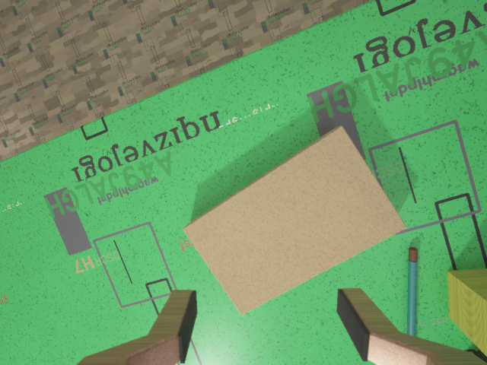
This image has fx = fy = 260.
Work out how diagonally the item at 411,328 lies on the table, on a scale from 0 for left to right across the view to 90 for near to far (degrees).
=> 86
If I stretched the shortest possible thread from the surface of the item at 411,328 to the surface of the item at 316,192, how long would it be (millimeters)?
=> 29
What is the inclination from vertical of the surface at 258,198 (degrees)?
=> 90
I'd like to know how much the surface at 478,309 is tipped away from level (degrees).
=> 90
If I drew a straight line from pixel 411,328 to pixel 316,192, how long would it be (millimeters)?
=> 166
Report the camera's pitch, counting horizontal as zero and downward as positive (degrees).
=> 78
